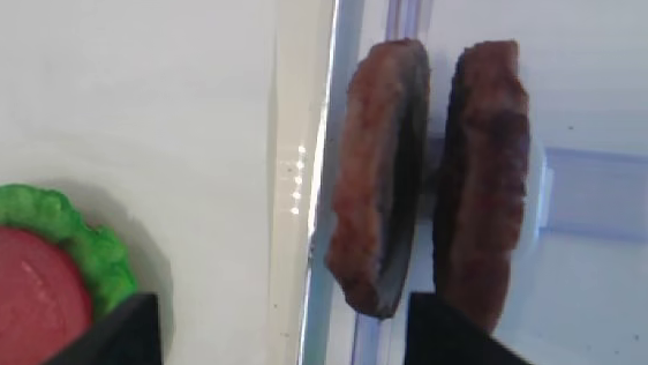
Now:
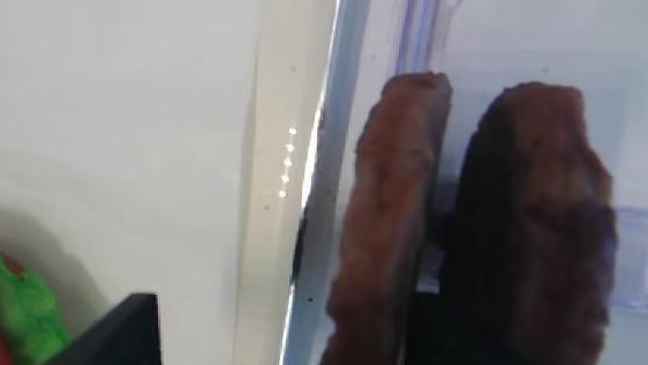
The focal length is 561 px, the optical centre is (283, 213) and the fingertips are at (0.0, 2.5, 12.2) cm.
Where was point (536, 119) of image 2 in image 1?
[478, 60]
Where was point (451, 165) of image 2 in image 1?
[439, 125]
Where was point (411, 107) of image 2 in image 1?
[386, 58]
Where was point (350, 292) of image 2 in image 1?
[346, 189]
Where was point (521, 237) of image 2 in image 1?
[463, 141]
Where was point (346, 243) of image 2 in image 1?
[343, 156]
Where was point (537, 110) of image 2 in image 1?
[480, 55]
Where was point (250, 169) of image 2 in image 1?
[273, 141]
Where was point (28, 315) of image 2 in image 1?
[103, 262]
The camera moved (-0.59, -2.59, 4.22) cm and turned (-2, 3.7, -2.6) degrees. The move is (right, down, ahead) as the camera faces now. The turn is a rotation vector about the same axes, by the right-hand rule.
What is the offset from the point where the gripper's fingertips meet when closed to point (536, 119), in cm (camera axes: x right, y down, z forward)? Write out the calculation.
Match in image 1: (478, 60)
Lens distortion: small
Corrected for the turn = (478, 60) rotated by (2, -3.7, 2.6) degrees = (447, 50)
Shift in x = 447 − 536 = -89 px
Pixels from centre = 447 − 283 = 164 px
Depth = (focal length × move right − pixels from centre × move ahead) / shift = (561 × (-0.59) − 164 × 4.22) / (-89) = (-330.99 − 692.08) / (-89) = -1023.07 / (-89) = 11.5 cm
Right of the camera = (x − centre x) × depth / focal length = (536 − 283) × 11.5 / 561 = 5.2 cm
Down from the camera = (y − centre y) × depth / focal length = (119 − 213) × 11.5 / 561 = -1.9 cm
Offset = (right, down, depth) − fingertips = (5.2, -1.9, 11.5) − (0.0, 2.5, 12.2) = (5.2, -4.4, -0.7) cm
Between the fingers? no
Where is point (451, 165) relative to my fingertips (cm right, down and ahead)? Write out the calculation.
Match in image 1: (439, 125)
Lens distortion: small
Corrected for the turn = (439, 125) rotated by (2, -3.7, 2.6) degrees = (406, 113)
Shift in y = 113 − 165 = -52 px
Pixels from centre = 113 − 213 = -100 px
Depth = (focal length × move down − pixels from centre × move ahead) / shift = (561 × (-2.59) − (-100) × 4.22) / (-52) = (-1452.99 − (-422)) / (-52) = -1030.99 / (-52) = 19.8 cm
Right of the camera = (x − centre x) × depth / focal length = (451 − 283) × 19.8 / 561 = 5.9 cm
Down from the camera = (y − centre y) × depth / focal length = (165 − 213) × 19.8 / 561 = -1.7 cm
Offset = (right, down, depth) − fingertips = (5.9, -1.7, 19.8) − (0.0, 2.5, 12.2) = (5.9, -4.2, 7.6) cm
Between the fingers? no
